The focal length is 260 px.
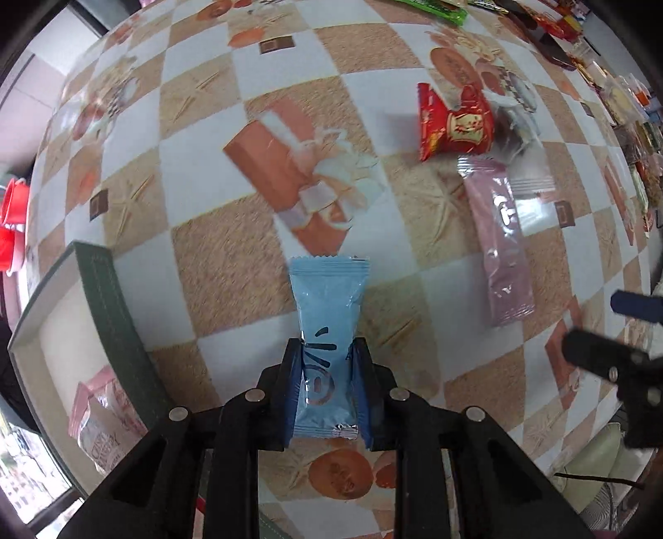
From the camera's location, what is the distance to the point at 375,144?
0.120 m

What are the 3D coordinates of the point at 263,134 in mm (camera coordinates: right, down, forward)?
(-34, -81, 121)

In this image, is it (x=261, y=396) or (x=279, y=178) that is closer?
(x=261, y=396)

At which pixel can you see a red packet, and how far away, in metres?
[454,122], 0.102 metres

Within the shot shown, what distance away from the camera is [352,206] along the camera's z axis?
121 millimetres

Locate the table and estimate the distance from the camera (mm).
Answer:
[373, 235], 121 mm

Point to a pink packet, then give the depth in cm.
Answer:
[499,241], 11.8 cm

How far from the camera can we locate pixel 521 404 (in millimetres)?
121

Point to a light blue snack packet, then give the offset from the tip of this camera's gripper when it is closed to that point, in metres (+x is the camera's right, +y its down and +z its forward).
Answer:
(327, 315), offset (0.001, -0.021, -0.024)

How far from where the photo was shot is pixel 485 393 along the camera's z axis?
0.122 m

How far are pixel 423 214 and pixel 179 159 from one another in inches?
5.64

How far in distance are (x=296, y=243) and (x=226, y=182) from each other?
2.06 inches

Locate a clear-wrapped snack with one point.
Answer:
[514, 133]

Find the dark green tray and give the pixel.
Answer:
[112, 324]

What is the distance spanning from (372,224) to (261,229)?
0.055 m

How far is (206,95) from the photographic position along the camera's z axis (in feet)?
0.394

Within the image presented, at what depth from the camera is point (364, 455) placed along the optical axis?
4.91 inches

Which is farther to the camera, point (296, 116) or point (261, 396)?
point (296, 116)

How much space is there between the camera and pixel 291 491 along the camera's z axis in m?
0.126

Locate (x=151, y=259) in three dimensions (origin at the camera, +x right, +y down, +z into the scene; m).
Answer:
(-0.102, -0.014, 0.124)

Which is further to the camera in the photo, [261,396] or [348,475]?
[348,475]

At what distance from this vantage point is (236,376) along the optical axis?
0.124 metres

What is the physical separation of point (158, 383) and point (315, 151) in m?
0.165
